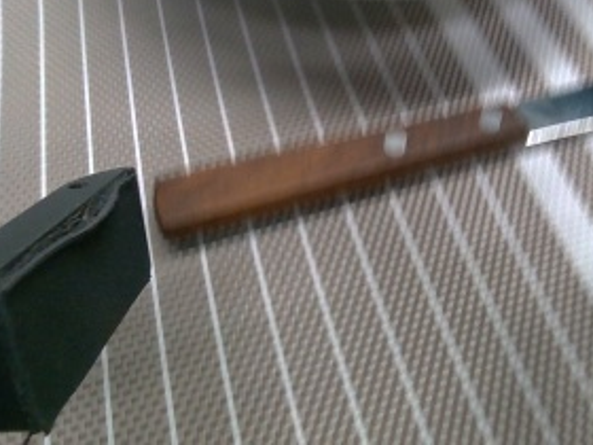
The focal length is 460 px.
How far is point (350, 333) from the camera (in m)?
0.107
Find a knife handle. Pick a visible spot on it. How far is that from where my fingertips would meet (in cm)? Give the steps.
Where the fingertips would meet: pixel (384, 199), depth ≈ 11.2 cm
Knife handle: pixel (229, 193), depth ≈ 11.8 cm
Ahead = object depth − fingertip depth = 11.8 − 11.2 = 0.6 cm
Right of the fingertips ≈ -3.9 cm
Down from the fingertips ≈ -0.1 cm
Distance = √(ahead² + right² + down²) = √(0.6² + (-3.9)² + (-0.1)²) = 3.9 cm
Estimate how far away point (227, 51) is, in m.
0.146
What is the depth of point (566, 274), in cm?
11.4
